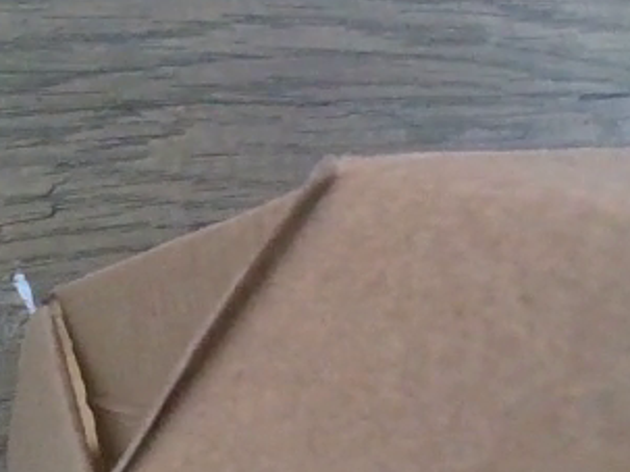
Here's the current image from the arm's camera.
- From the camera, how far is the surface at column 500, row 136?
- 10.1 in
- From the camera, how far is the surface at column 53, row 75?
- 7.4 in
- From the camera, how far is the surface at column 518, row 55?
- 10.5 in
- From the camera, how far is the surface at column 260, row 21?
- 8.7 in
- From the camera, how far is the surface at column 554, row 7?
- 11.0 in
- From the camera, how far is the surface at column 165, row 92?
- 8.0 in
